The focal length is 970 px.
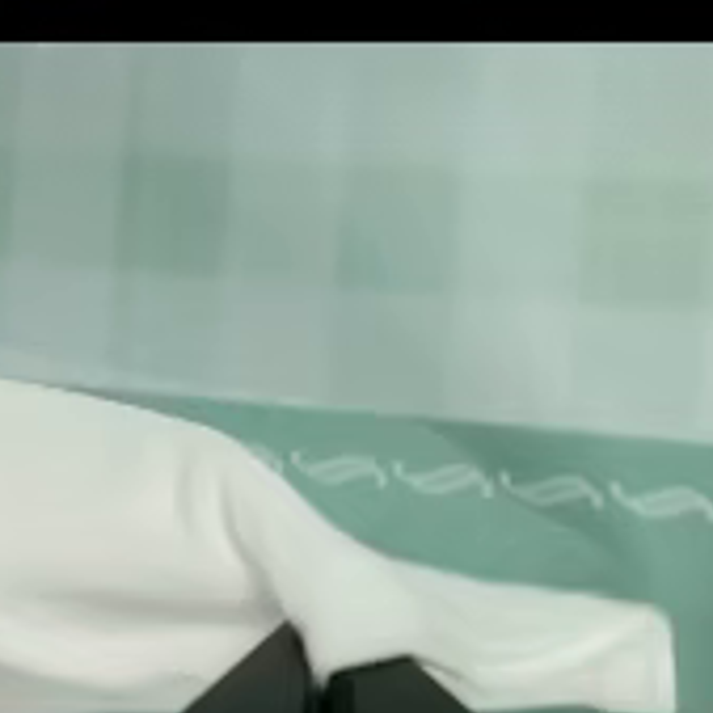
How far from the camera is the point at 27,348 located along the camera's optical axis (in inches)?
13.63

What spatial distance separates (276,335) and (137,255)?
58 millimetres

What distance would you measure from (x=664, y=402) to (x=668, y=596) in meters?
0.062

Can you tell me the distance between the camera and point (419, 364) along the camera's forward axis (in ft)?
1.073

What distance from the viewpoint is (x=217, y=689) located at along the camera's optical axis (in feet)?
0.477

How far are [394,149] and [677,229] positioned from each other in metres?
0.095

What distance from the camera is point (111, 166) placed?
0.346 meters

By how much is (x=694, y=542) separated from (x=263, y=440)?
145mm

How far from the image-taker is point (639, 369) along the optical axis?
31.8 centimetres

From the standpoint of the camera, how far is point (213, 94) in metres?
0.343

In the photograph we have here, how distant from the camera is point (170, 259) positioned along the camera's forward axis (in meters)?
0.341

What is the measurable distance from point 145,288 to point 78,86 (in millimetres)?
75

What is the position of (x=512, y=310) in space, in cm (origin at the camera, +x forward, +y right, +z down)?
(32.4, 5.1, -1.5)

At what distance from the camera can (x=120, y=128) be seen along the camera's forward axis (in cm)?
34.6

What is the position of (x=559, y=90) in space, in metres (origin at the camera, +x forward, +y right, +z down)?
(0.330, 0.066, -0.086)

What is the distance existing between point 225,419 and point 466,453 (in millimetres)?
84

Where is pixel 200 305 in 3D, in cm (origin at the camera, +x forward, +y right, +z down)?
(33.9, -5.5, -1.8)

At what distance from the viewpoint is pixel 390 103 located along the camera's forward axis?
0.335 metres
